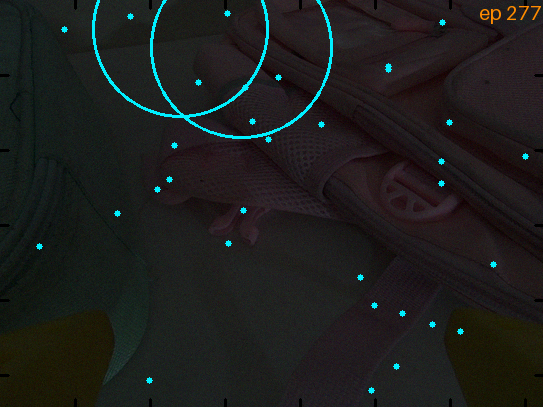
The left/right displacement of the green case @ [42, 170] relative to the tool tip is 3 in left.
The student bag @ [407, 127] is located 5 in from the end effector's fingertips.
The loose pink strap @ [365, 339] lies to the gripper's right.
